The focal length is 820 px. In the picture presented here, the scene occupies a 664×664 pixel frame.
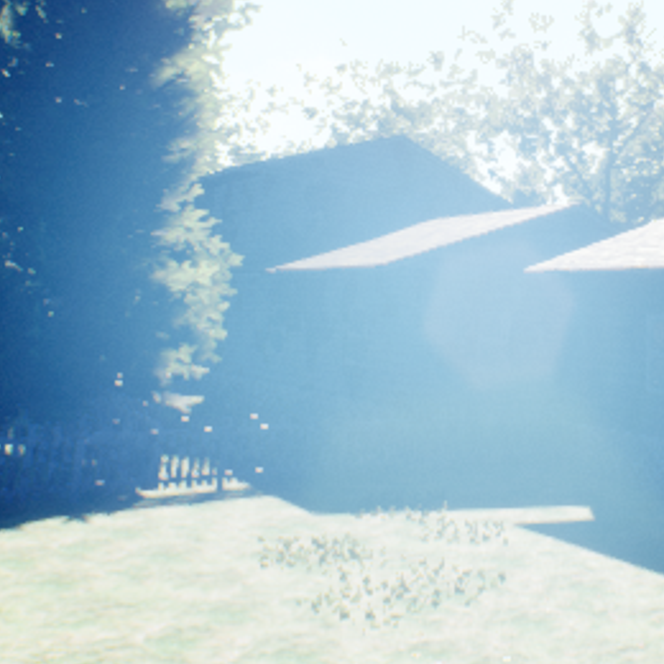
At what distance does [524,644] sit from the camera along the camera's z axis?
9103 millimetres

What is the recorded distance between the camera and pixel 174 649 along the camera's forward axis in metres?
9.31

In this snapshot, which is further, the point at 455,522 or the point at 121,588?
the point at 455,522

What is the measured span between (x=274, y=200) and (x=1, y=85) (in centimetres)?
1140

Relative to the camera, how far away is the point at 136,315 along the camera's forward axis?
1868 cm

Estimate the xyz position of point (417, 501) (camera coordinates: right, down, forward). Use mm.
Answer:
(1692, 2982, 15848)

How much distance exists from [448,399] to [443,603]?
429 inches

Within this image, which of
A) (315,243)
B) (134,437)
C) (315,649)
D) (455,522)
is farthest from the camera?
(315,243)

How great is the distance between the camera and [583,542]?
42.6 feet

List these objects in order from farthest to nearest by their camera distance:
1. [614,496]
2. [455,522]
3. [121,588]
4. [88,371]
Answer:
[88,371] → [614,496] → [455,522] → [121,588]

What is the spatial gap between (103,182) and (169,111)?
2.80 meters

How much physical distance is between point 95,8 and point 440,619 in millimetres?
15277

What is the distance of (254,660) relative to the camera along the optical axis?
354 inches

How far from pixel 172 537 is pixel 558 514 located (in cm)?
633

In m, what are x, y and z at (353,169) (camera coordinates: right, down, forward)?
(0.87, -6.14, 30.77)

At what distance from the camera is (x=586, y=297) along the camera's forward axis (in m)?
18.5

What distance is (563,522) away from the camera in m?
14.3

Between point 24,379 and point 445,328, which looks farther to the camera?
point 445,328

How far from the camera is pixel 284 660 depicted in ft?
29.4

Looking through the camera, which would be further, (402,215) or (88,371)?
(402,215)

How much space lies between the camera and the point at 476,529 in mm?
13668

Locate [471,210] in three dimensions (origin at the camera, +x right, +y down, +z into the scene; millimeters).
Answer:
(5790, -5022, 33353)

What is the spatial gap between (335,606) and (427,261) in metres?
11.5
